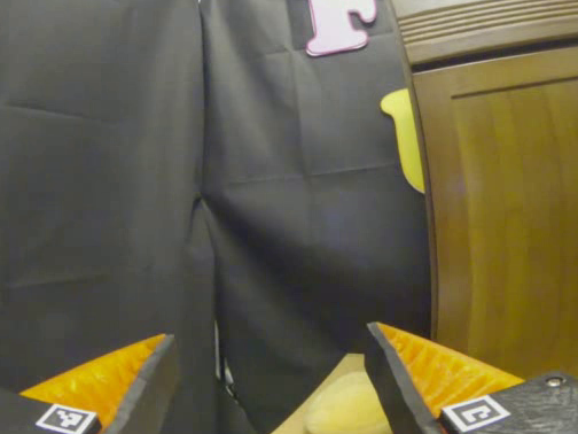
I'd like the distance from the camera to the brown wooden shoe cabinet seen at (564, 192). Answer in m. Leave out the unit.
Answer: 0.249
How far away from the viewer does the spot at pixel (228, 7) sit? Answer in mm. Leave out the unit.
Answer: 963
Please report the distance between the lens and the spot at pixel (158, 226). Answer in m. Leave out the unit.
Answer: 0.845
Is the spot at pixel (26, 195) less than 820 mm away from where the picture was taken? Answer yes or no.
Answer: yes
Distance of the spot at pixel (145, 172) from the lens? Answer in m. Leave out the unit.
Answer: 0.828
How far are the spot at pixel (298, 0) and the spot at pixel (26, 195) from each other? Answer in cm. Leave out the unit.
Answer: 91.8
